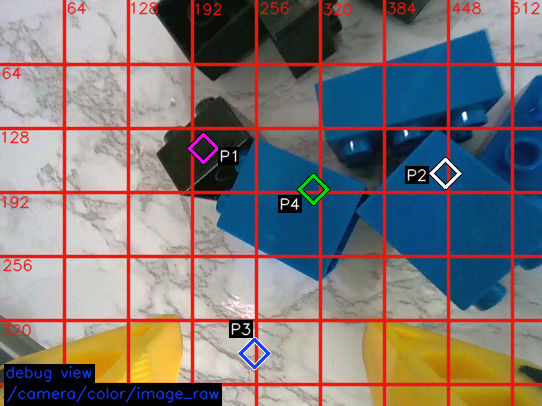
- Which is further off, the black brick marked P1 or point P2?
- The black brick marked P1
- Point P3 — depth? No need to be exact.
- Around 13 cm
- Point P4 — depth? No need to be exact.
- Around 10 cm
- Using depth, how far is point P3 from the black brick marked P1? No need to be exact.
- Around 8 cm
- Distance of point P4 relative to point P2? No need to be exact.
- Around 4 cm
